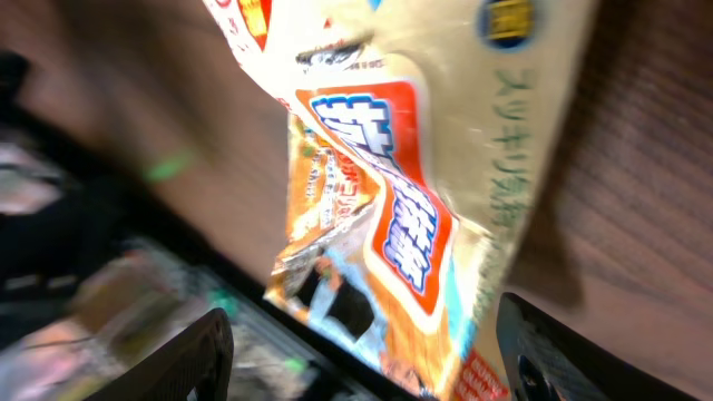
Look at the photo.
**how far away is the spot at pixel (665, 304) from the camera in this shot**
13.9 cm

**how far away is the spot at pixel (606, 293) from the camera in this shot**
15.0 cm

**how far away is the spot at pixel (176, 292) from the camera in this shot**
33.4 cm

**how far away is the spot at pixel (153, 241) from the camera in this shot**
31.6 cm

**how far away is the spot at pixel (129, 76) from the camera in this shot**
23.0 cm

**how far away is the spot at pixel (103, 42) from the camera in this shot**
22.5 cm

